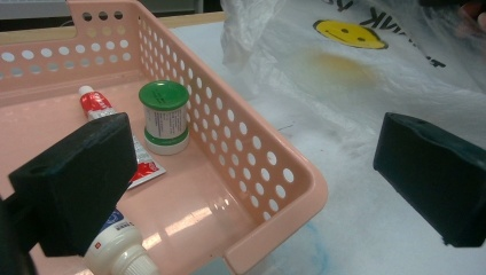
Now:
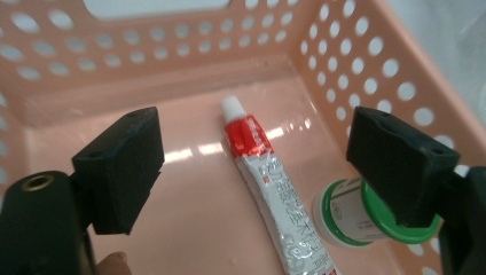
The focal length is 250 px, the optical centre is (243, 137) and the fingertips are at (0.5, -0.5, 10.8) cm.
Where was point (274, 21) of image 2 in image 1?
[115, 45]
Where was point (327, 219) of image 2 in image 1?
[146, 134]
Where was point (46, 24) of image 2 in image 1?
out of view
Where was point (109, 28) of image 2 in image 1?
out of view
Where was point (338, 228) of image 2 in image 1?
[152, 135]
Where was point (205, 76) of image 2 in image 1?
[75, 85]
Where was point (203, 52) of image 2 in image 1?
[69, 68]
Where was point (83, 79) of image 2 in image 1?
out of view
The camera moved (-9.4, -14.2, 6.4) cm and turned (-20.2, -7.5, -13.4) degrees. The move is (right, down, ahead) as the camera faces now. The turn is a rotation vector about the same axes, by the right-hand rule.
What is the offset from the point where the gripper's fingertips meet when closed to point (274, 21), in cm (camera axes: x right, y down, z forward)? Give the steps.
Same point in image 1: (115, 45)
Lens distortion: small
Without the rotation = (115, 45) rotated by (20.2, 7.5, 13.4) degrees = (168, -97)
Disparity in y = -97 - 21 = -118 px
Pixels from centre = -97 - 137 = -234 px
Depth = (focal length · move down - pixels from centre · move ahead) / disparity = (250 · (-14.2) - (-234) · 6.4) / (-118) = (-3550 - (-1497.6)) / (-118) = -2052.4 / (-118) = 17.4 cm
Right of the camera = (x - centre x) · depth / focal length = (274 - 243) · 17.4 / 250 = 2.2 cm
Down from the camera = (y - centre y) · depth / focal length = (21 - 137) · 17.4 / 250 = -8.1 cm
Offset = (right, down, depth) - fingertips = (2.2, -8.1, 17.4) - (0.5, -0.5, 10.8) = (1.7, -7.6, 6.6) cm
Between the fingers? no
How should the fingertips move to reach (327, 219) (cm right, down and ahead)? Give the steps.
Same point in image 1: (146, 134)
Lens distortion: small
Without the rotation = (146, 134) rotated by (20.2, 7.5, 13.4) degrees = (190, 24)
Disparity in y = 24 - 219 = -195 px
Pixels from centre = 24 - 137 = -113 px
Depth = (focal length · move down - pixels from centre · move ahead) / disparity = (250 · (-14.2) - (-113) · 6.4) / (-195) = (-3550 - (-723.2)) / (-195) = -2826.8 / (-195) = 14.5 cm
Right of the camera = (x - centre x) · depth / focal length = (327 - 243) · 14.5 / 250 = 4.9 cm
Down from the camera = (y - centre y) · depth / focal length = (219 - 137) · 14.5 / 250 = 4.8 cm
Offset = (right, down, depth) - fingertips = (4.9, 4.8, 14.5) - (0.5, -0.5, 10.8) = (4.4, 5.3, 3.7) cm
Between the fingers? no
